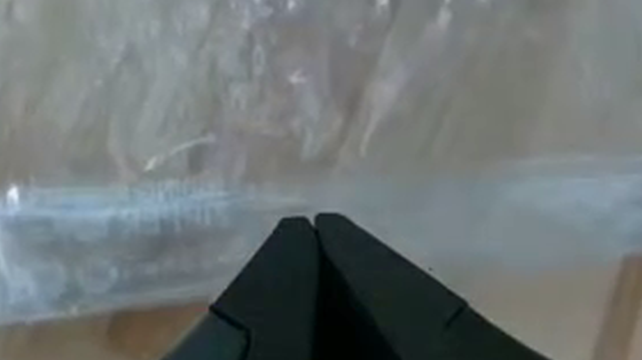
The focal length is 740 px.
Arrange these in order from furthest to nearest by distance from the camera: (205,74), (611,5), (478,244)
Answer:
(611,5) > (478,244) > (205,74)

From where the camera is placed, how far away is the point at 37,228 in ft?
0.460

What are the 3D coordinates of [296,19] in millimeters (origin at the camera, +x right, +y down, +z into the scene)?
(-6, -36, 164)

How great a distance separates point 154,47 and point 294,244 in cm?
7.5

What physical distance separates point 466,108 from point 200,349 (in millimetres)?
124

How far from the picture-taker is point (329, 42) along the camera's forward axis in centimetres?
16.6

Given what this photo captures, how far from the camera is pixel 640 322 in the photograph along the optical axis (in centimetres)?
19.1

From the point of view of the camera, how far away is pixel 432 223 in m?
0.172

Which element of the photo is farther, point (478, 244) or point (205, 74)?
point (478, 244)

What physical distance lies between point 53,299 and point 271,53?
68 millimetres

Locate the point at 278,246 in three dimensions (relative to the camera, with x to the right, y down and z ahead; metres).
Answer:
(-0.005, 0.008, 0.093)

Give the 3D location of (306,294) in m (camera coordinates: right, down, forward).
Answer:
(-0.002, 0.012, 0.079)

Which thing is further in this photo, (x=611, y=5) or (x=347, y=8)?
(x=611, y=5)

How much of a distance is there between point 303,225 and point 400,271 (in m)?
0.020

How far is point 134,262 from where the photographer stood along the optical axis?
0.146 m

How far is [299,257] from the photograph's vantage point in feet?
0.292

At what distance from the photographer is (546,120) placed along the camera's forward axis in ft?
0.610

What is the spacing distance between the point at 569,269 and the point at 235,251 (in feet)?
0.271

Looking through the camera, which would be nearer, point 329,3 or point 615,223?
point 329,3

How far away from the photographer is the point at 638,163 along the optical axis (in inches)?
7.68

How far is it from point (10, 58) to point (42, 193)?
0.028 m

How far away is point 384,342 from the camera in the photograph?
71 millimetres

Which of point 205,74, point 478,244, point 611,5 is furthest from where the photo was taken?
point 611,5
